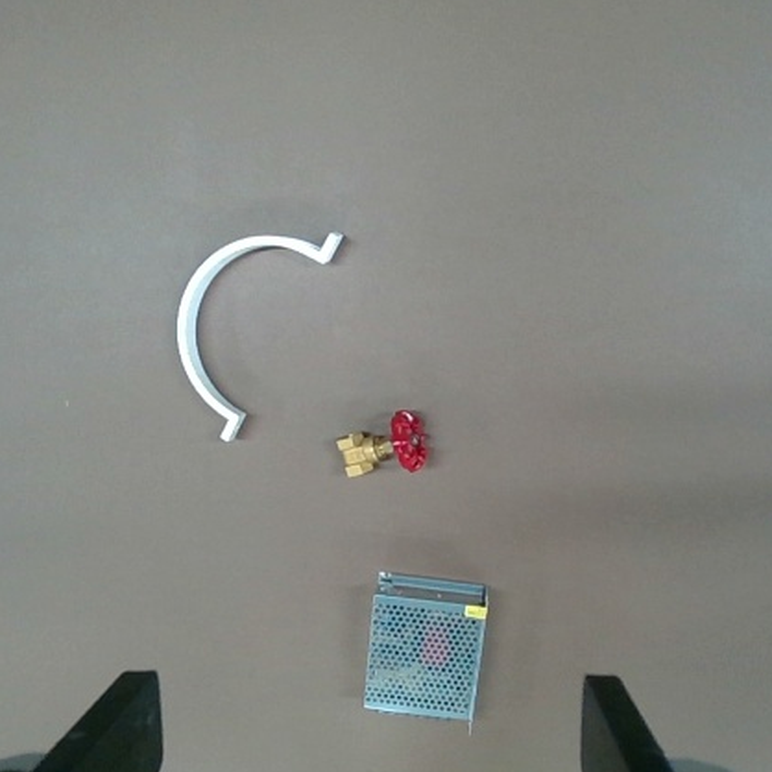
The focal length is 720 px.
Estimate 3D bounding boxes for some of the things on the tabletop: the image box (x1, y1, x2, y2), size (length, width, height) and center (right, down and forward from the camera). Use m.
- white curved plastic part: [177, 233, 344, 441]; [0.194, 0.097, 0.025]; [-0.124, -0.060, 0.620] m

